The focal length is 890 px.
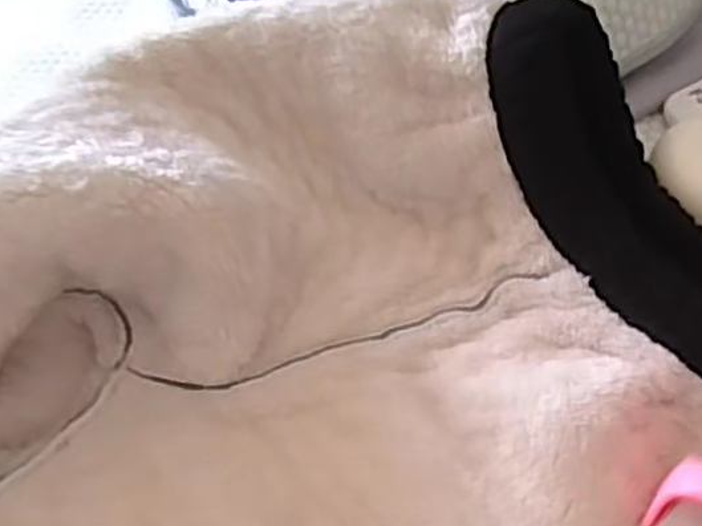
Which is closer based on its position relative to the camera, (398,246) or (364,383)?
(364,383)

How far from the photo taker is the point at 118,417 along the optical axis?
432 mm

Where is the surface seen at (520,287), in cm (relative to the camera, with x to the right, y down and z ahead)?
(9.1, 1.3, 47.2)

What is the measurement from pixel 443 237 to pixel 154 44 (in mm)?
194

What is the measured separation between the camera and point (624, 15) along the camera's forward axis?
595mm

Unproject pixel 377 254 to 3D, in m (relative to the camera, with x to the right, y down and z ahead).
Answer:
(0.015, -0.004, 0.497)

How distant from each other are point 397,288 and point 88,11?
1.547 feet

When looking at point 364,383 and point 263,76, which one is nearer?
point 364,383

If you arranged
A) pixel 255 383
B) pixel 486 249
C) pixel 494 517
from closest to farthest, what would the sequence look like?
pixel 494 517 < pixel 255 383 < pixel 486 249

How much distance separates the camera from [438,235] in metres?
0.505

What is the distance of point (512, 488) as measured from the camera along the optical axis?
0.401 meters

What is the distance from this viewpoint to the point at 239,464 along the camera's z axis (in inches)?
16.26

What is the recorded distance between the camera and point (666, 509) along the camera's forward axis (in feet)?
1.232

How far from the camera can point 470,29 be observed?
474 mm

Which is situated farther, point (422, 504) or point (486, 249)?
point (486, 249)

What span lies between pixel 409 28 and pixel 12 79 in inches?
15.78

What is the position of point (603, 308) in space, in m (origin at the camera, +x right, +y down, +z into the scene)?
(0.127, 0.023, 0.445)

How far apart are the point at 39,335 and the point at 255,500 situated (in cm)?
16.5

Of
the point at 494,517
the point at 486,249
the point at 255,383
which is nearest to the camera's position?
the point at 494,517

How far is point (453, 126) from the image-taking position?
47.7 cm

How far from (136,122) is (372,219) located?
14.0 centimetres

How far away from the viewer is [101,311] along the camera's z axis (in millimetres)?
478

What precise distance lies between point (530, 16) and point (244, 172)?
6.59 inches
